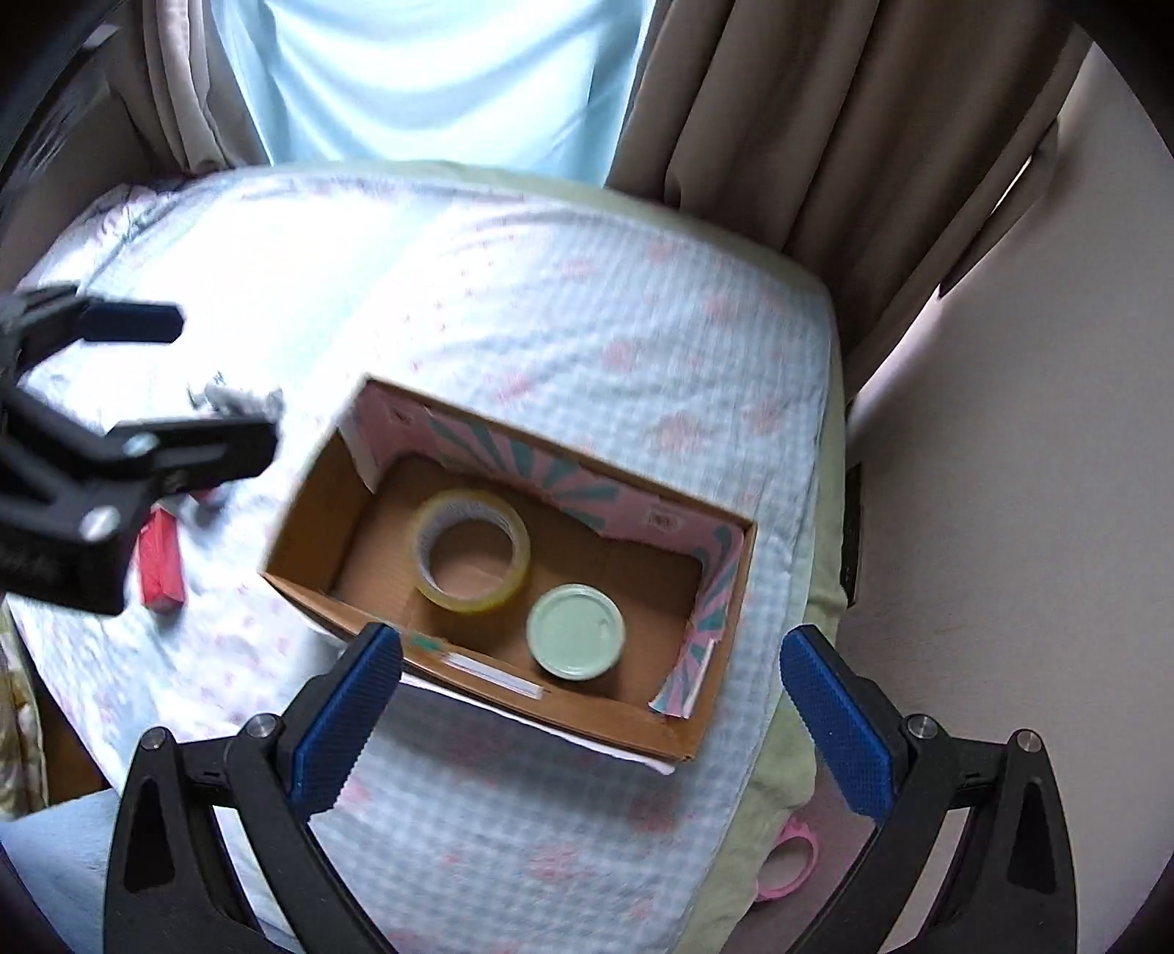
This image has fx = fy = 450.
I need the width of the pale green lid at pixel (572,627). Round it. 3 inches
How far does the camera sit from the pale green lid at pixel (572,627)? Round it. 12 inches
